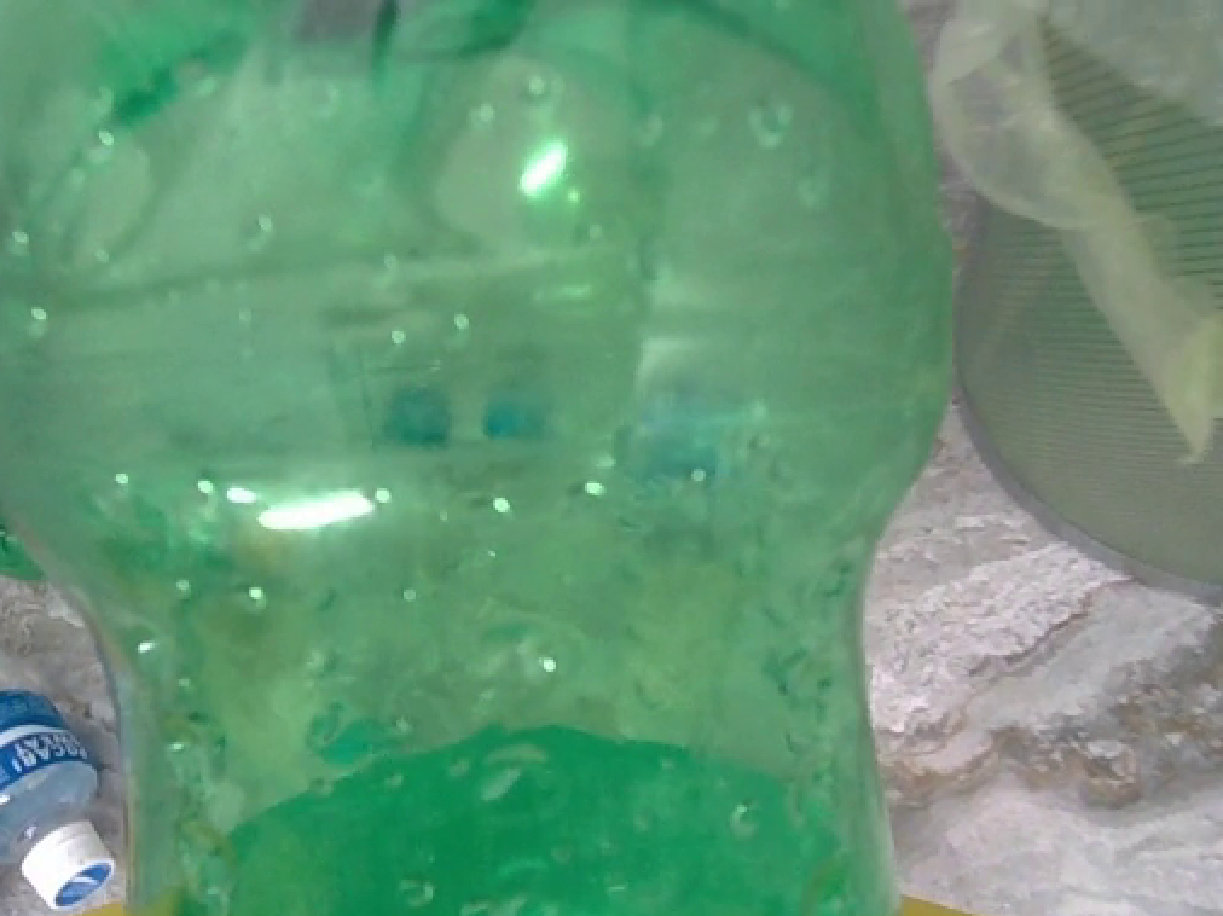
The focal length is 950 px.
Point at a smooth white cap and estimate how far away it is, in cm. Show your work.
Position in the image: (68, 864)
Edge pixels: (46, 835), (89, 893)
Size in pixels = sqrt((89 - 46)**2 + (893 - 835)**2) = 72 px
Real size ~ 3.1 cm
Depth = focal length * real size / size in pixels = 950 * 3.1 / 72 = 40.9 cm
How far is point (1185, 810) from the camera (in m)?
0.33
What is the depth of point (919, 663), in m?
0.36
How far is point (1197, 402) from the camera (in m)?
0.21
